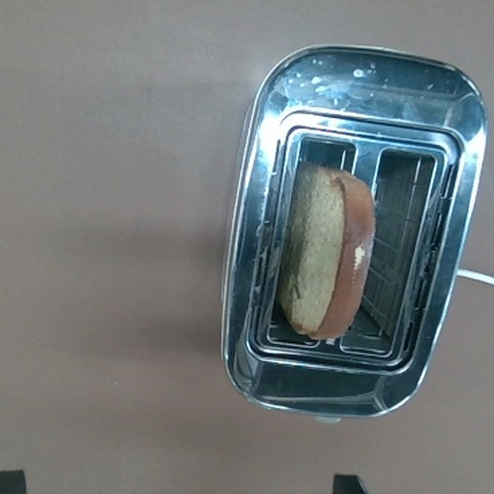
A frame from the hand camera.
Q: With columns numbered from the right edge, is the column shift that would bring the toaster to the centre positive or negative?
A: Positive
Q: With x increasing rightward, is the step dx from the toaster to the image centre positive?
A: No
